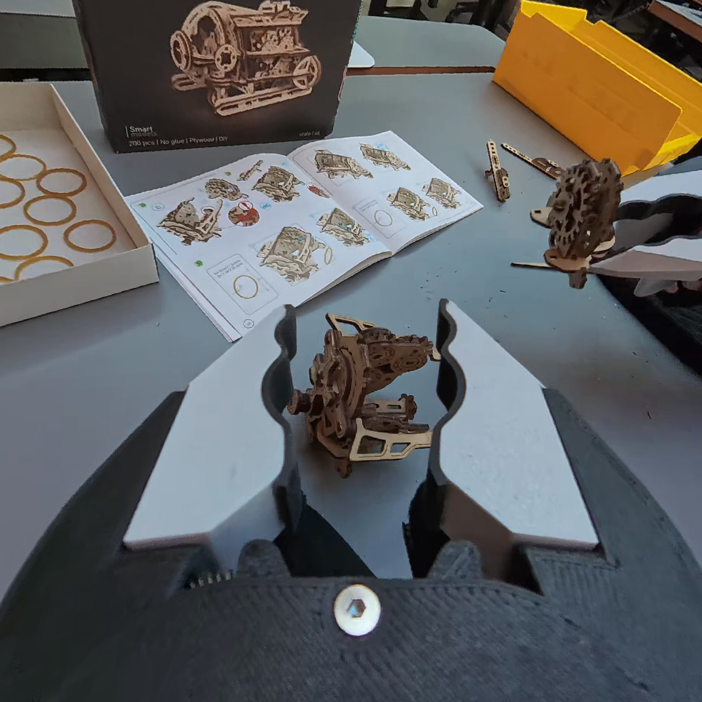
Q: checking depth order, the gear assembly @ (x=359, y=388) or the smooth grey counter @ (x=32, y=403) nearer the camera?
A: the gear assembly
Q: From this vantage point, how far off is the open booklet @ (x=307, y=223), in millimetres?
A: about 296 millimeters
Q: Looking at this photo, what's the depth of point (x=577, y=103), in millimetres?
A: about 529 millimeters
